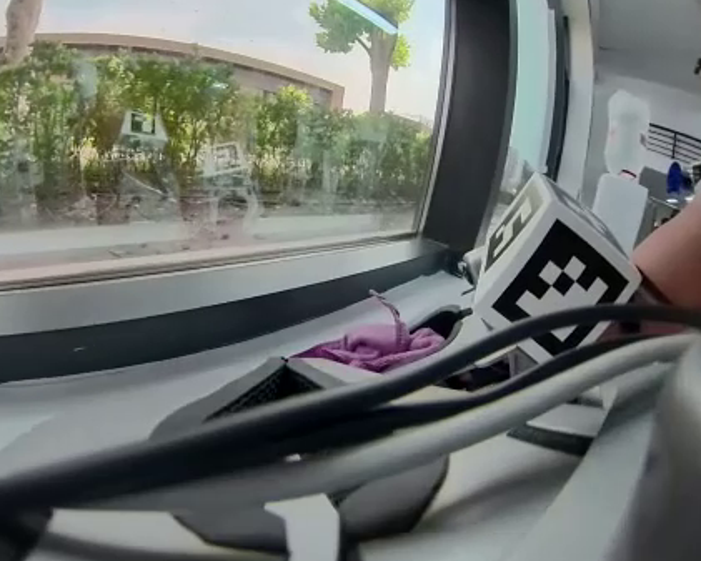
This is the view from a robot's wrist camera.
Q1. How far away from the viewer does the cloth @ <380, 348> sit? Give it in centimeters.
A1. 21.0 cm.

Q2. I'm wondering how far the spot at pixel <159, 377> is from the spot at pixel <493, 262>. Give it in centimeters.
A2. 25.1 cm.

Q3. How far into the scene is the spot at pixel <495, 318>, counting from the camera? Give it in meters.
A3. 0.124 m.

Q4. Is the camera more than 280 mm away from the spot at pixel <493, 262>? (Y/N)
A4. N.

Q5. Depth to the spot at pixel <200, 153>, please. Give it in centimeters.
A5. 20.3 cm.

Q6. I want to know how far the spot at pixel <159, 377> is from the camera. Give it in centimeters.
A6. 16.7 cm.

